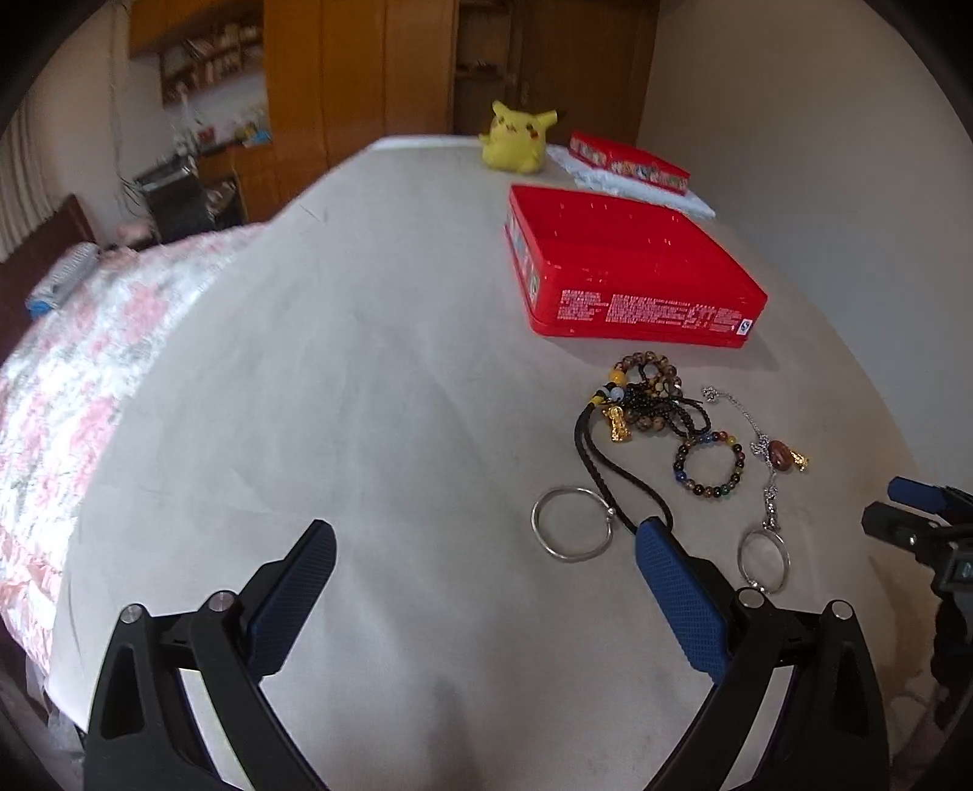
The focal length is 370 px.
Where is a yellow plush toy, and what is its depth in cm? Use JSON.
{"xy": [515, 143], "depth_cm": 59.7}
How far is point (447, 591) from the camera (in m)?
0.176
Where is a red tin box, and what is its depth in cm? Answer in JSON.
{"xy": [626, 160], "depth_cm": 64.0}
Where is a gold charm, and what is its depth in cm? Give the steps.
Pixel: (619, 432)
Edge pixels: (611, 405), (622, 441)
Span in pixels = √((622 − 611)² + (441 − 405)²) = 38 px
Physical span ≈ 2.6 cm
Depth = focal length × physical span / span in pixels = 370 × 2.6 / 38 = 25.3 cm
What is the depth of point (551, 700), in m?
0.141
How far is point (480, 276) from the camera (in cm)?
36.6
